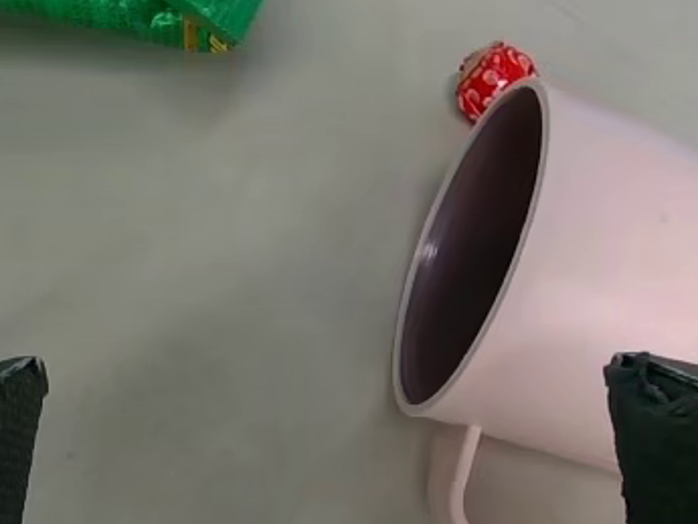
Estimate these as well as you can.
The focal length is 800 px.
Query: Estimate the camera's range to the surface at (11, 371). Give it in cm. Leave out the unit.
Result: 8.6
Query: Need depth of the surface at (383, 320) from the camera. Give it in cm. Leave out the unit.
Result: 19.6
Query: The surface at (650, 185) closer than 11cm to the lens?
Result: nope
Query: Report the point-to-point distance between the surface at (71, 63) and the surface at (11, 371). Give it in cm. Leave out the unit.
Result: 14.9
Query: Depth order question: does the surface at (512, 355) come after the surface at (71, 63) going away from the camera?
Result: nope
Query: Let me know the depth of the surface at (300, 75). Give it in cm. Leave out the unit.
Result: 23.9
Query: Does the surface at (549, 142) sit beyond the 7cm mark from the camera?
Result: yep
